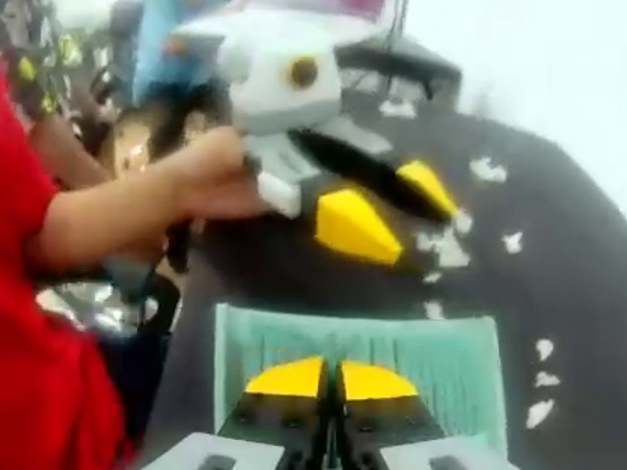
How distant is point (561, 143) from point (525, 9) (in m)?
0.503

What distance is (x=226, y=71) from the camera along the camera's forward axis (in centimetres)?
20.0

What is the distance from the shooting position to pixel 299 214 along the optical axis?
0.182m

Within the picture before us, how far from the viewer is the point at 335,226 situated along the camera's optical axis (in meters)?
0.163

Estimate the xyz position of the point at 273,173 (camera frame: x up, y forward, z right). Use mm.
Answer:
(35, 182, -23)

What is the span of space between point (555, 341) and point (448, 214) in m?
0.167

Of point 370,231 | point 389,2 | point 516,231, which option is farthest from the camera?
point 389,2

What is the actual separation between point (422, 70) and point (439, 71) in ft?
0.248

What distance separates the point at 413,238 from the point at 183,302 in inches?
7.87

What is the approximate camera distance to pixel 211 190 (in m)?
0.249

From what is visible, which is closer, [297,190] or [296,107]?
[297,190]

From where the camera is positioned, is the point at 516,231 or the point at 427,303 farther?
the point at 516,231

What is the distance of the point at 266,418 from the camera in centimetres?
7.4

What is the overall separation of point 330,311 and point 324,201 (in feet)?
0.289

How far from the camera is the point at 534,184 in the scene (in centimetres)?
40.3

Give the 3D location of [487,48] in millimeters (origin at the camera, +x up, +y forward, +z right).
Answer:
(713, 942, 668)

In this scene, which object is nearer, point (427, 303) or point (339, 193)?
point (339, 193)

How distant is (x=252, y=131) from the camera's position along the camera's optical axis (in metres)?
0.211

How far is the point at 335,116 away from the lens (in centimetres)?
23.4

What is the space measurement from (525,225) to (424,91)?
113.4 cm

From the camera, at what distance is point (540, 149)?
0.538 m

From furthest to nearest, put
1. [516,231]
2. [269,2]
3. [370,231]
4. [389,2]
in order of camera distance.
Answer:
1. [269,2]
2. [389,2]
3. [516,231]
4. [370,231]

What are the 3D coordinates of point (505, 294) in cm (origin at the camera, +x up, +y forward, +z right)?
(-5.4, 23.7, 16.5)
